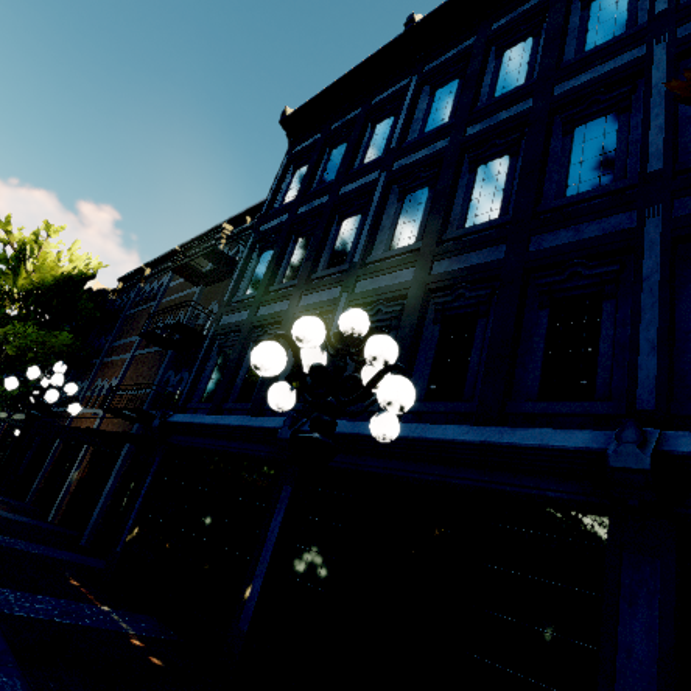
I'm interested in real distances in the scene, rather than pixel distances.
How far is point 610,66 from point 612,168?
1.95 m

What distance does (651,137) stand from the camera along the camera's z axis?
6267 mm

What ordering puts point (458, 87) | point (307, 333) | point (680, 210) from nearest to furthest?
point (307, 333)
point (680, 210)
point (458, 87)

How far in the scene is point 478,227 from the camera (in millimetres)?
7808

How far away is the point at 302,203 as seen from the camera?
41.6 feet

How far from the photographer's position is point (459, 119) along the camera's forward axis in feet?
30.8

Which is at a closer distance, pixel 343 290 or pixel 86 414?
pixel 343 290

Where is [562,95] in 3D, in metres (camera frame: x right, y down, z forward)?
(3.32, -3.86, 7.71)

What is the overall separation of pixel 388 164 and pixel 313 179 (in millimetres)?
3325

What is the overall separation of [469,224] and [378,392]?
5650mm

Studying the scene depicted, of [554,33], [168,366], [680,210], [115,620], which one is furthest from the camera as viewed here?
[168,366]

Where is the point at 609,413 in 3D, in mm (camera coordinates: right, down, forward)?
(2640, 667, 5217)

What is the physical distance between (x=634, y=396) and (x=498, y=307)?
6.80 ft

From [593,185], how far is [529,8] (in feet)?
16.8

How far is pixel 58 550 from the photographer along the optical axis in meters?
12.2

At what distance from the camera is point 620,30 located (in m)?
7.80

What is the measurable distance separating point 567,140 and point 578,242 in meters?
2.13

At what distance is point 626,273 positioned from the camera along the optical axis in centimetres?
587

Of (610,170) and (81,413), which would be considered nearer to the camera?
(610,170)

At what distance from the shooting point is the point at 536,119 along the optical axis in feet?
25.9

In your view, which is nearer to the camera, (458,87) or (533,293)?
(533,293)

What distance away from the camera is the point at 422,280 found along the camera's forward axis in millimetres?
7957

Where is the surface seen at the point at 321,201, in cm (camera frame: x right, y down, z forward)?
(-62, -355, 1204)
